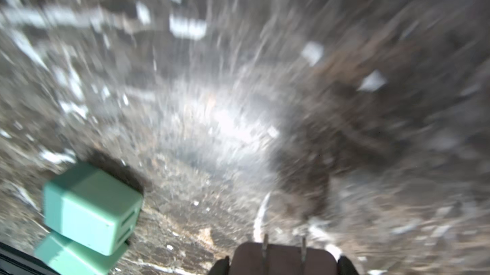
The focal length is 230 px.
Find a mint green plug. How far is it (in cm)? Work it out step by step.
Location: (82, 265)
Endpoints: (34, 254), (113, 267)
Span in the image = √((113 - 34)² + (267 - 254)²) = 80 px
Real span ≈ 5.5 cm
Depth = focal length × real span / span in the image = 230 × 5.5 / 80 = 15.8 cm
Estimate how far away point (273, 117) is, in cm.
11.4
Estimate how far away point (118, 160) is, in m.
0.146
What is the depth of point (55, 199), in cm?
13.0
